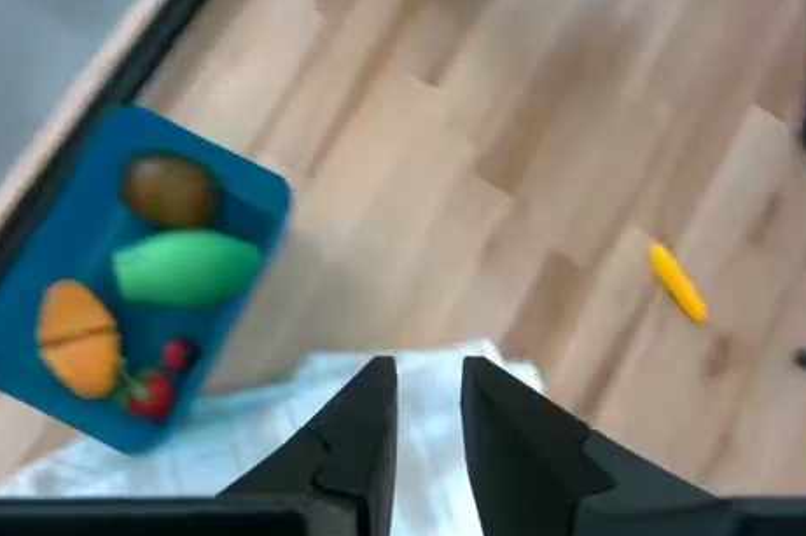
Sliding a ruler held flat across the picture from its top edge downward, which of the brown kiwi or the orange carrot does the ruler reach first? -> the brown kiwi
To slide the brown kiwi to the nearest side edge of the photo, which way should it move, right or left? -> left
Would shifting the gripper to the right, as the camera sees it, shrink its sideways misalignment with the red strawberry at (158, 383)? -> no
